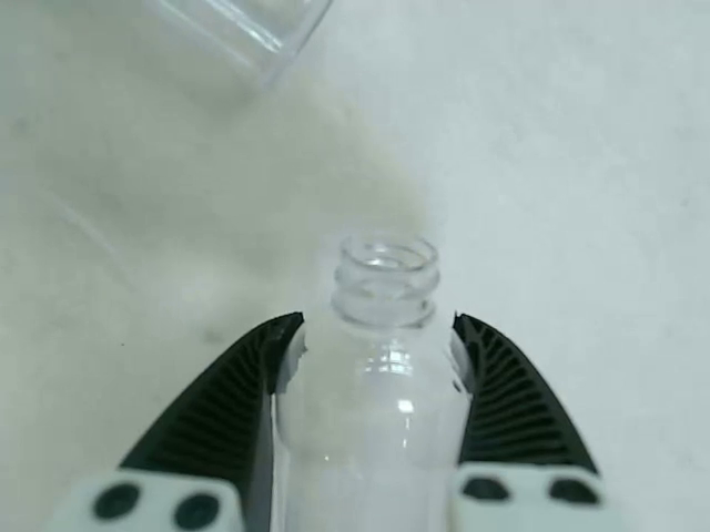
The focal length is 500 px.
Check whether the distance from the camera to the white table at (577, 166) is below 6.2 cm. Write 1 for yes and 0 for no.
0

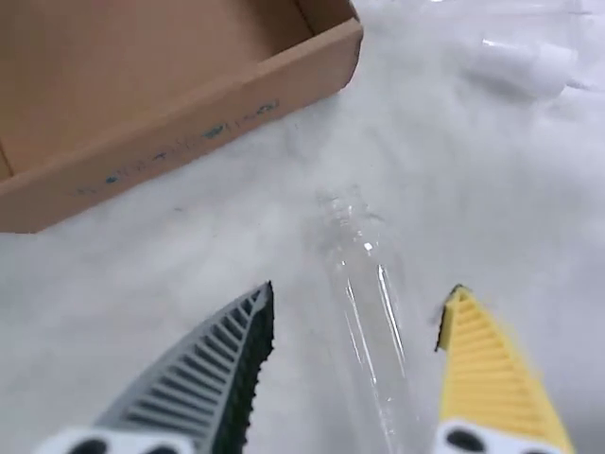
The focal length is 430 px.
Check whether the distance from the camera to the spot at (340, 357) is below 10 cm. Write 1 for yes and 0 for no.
0

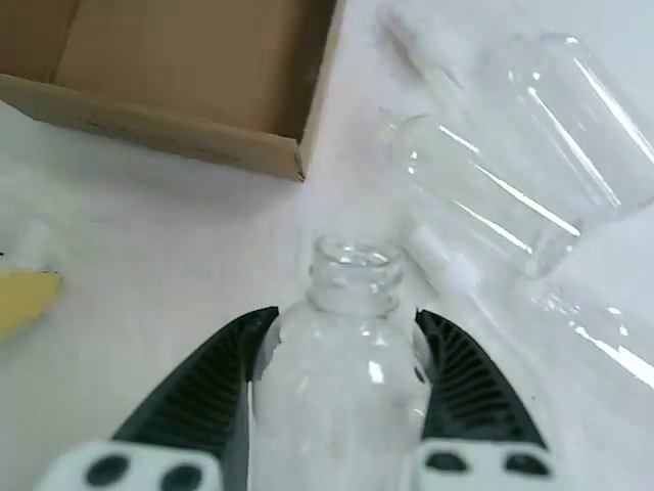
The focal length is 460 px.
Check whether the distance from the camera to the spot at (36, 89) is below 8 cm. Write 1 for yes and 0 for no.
0

